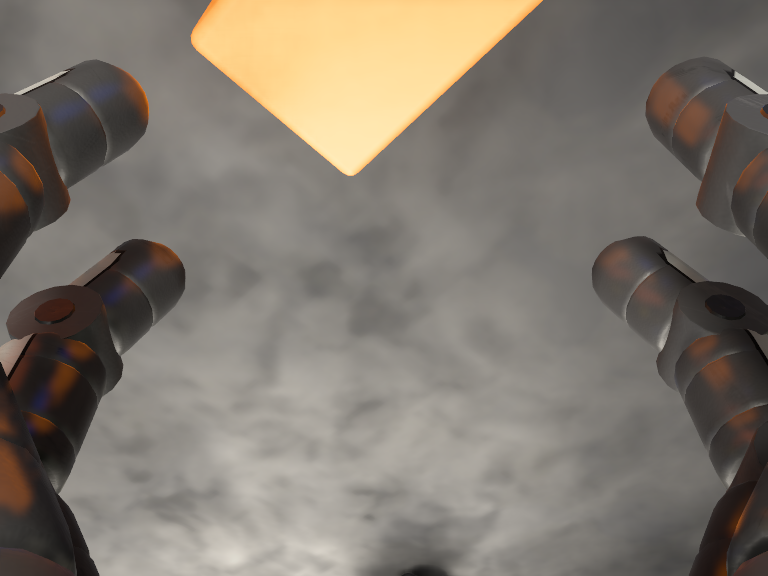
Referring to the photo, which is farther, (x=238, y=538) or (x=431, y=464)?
(x=238, y=538)

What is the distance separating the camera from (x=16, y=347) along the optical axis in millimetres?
116

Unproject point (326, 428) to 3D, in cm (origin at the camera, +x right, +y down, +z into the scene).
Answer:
(-2.3, 5.7, 28.5)

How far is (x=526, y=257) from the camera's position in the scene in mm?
233

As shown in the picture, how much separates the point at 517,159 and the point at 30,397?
5.93 inches

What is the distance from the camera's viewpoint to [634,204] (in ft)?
0.724

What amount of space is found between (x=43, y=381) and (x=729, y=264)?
0.212 metres

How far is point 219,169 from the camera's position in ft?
0.696

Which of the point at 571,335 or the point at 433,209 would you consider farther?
the point at 571,335

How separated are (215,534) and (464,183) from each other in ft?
0.703

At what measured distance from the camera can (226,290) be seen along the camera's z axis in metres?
0.241

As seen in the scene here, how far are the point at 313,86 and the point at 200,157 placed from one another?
64 millimetres

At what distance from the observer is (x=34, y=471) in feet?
0.186

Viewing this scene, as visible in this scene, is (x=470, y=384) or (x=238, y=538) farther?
(x=238, y=538)

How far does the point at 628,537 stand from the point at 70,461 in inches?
11.58

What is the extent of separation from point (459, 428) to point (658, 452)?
0.087 metres

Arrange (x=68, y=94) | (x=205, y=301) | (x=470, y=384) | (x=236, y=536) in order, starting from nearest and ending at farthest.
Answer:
1. (x=68, y=94)
2. (x=205, y=301)
3. (x=470, y=384)
4. (x=236, y=536)

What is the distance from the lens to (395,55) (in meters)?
0.155

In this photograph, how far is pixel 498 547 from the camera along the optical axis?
33.8 cm

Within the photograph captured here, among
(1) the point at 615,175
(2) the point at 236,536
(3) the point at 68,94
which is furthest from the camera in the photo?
(2) the point at 236,536

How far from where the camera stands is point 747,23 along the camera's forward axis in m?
0.186

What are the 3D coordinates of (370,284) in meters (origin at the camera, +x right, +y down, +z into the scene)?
(-0.005, -0.001, 0.239)

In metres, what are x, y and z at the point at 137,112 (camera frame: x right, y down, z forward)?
(-0.042, -0.030, 0.119)
